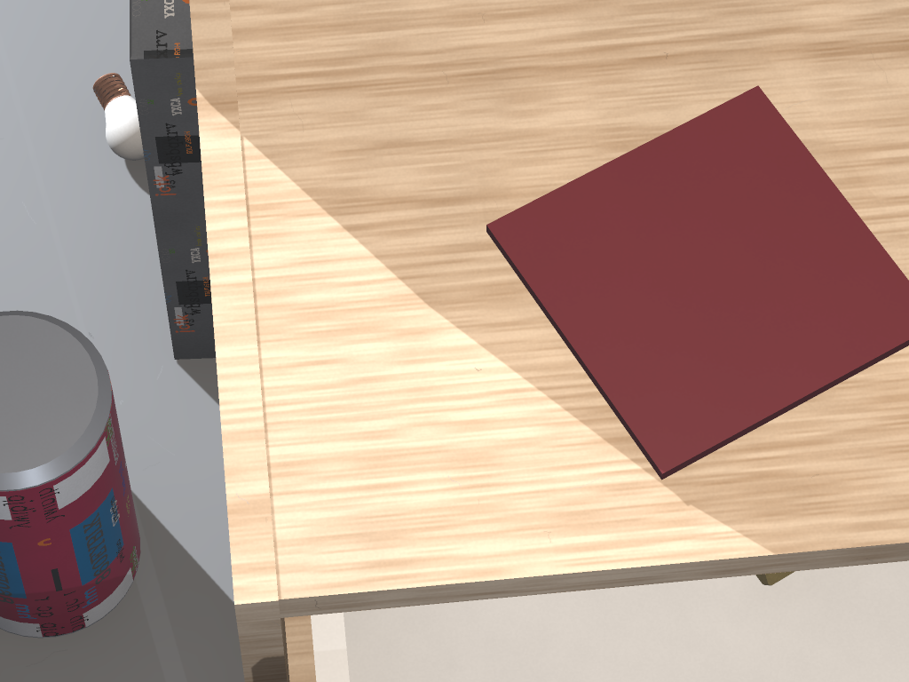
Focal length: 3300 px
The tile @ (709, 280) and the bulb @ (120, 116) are 0.47 m apart.
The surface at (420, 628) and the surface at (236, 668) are 0.27 m apart.
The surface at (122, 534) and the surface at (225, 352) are 0.33 m apart.
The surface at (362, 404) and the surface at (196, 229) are 0.34 m apart.
